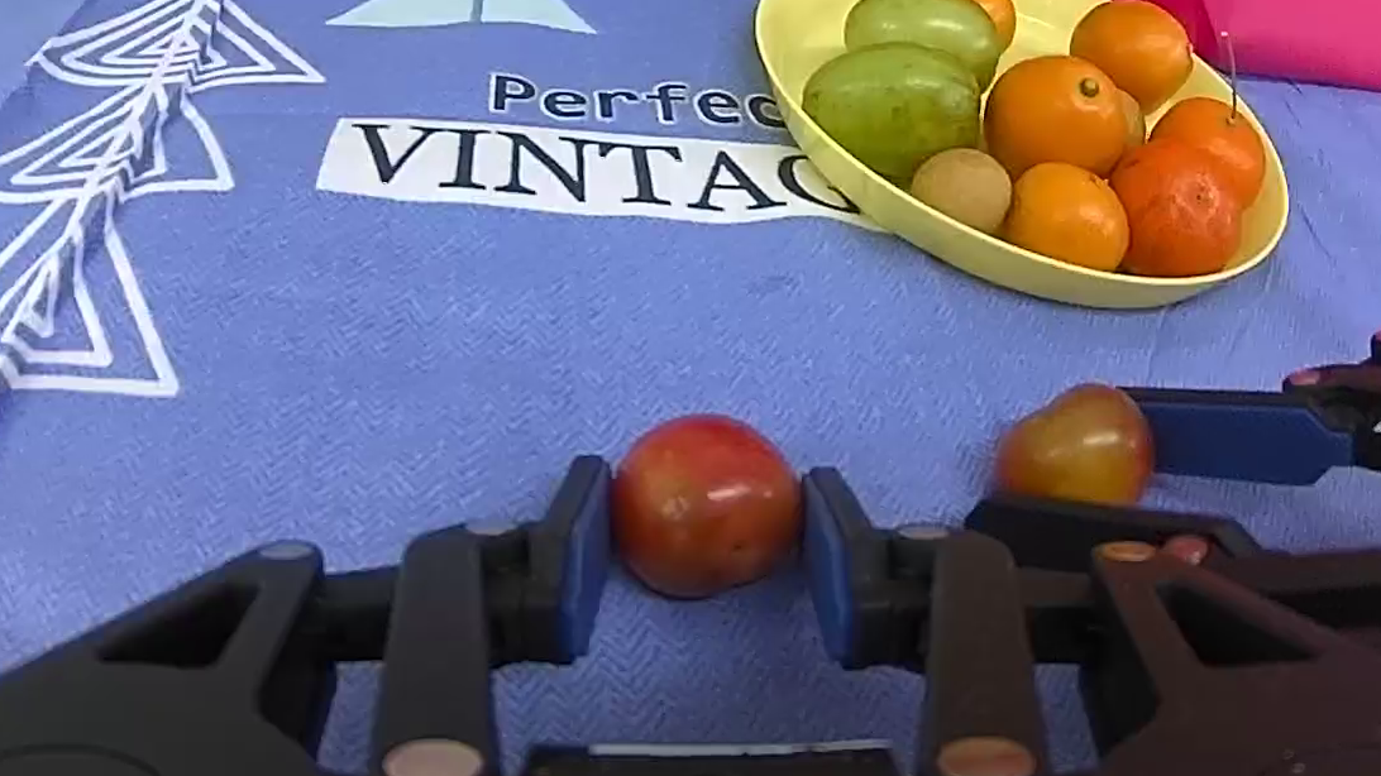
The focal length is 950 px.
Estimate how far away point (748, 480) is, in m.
0.143
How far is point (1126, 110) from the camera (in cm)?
24.8
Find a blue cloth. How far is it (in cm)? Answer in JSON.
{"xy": [368, 339], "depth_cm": 18.9}
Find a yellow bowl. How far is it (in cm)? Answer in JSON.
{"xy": [937, 238], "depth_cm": 23.3}
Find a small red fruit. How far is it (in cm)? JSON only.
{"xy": [706, 506], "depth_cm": 14.1}
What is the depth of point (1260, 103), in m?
0.347
